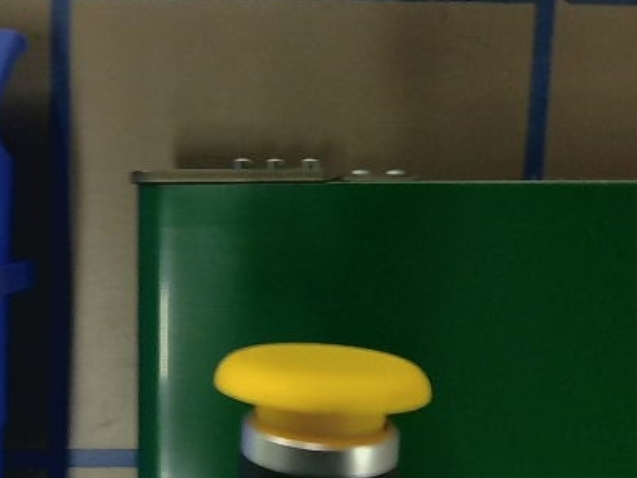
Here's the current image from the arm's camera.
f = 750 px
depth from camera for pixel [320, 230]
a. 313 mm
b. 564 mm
a. 313 mm
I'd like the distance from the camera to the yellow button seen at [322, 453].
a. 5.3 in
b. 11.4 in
a. 5.3 in
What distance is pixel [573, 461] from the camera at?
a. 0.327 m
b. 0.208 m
a. 0.327 m
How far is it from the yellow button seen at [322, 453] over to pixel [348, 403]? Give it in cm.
1.1 cm
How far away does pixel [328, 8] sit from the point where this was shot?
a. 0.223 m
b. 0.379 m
b. 0.379 m
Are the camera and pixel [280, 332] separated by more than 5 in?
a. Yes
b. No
a. Yes
